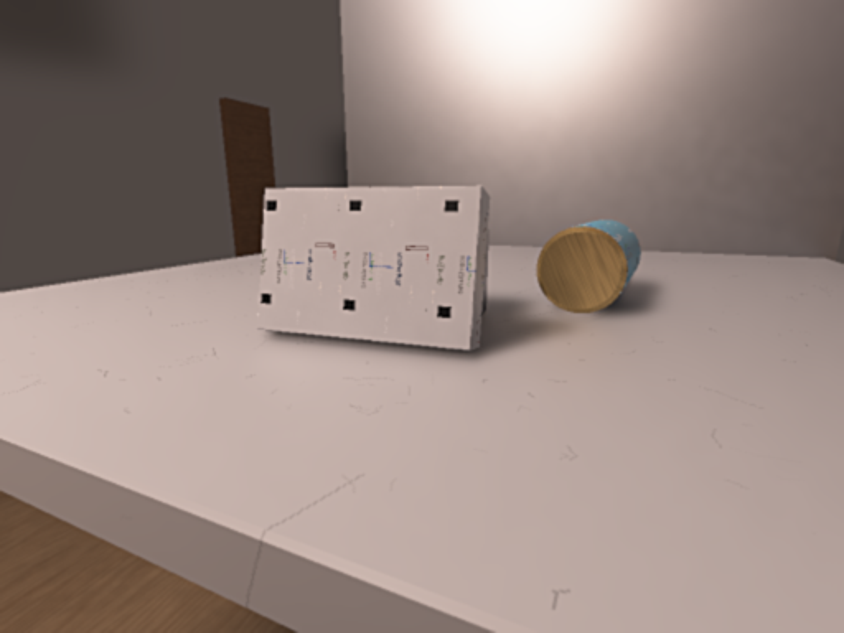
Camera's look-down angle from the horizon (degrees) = 14
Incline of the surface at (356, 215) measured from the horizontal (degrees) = 77
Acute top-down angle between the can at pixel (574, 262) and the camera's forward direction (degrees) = 29
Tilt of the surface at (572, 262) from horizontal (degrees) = 90
